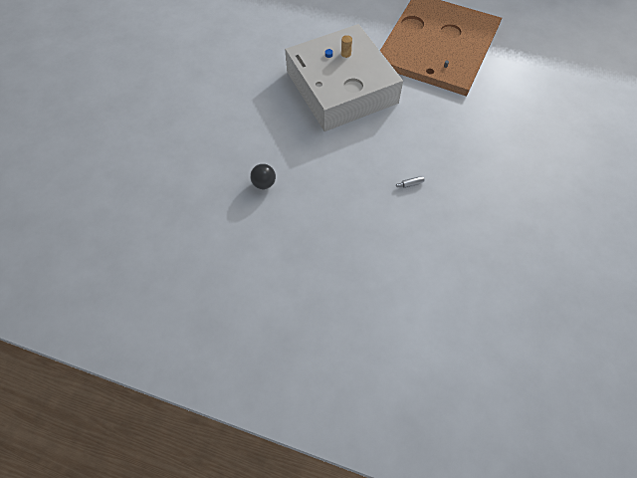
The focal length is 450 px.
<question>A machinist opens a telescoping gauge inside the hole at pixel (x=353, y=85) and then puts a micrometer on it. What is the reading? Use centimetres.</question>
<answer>3.2 centimetres</answer>
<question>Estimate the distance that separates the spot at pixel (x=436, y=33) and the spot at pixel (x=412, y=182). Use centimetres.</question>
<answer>33.4 centimetres</answer>
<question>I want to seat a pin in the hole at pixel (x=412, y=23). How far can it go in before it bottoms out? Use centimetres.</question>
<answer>0.6 centimetres</answer>
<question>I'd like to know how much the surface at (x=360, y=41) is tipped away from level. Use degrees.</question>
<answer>0 degrees</answer>
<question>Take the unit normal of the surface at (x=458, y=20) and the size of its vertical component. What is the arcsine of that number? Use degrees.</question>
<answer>89 degrees</answer>
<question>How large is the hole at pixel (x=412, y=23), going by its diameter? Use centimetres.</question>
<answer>4.2 centimetres</answer>
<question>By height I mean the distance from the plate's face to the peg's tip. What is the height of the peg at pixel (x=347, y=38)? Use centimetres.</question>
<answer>2.9 centimetres</answer>
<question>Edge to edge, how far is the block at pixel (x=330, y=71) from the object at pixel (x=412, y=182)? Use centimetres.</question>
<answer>14.4 centimetres</answer>
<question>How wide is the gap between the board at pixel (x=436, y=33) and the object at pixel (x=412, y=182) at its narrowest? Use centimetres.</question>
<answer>19.6 centimetres</answer>
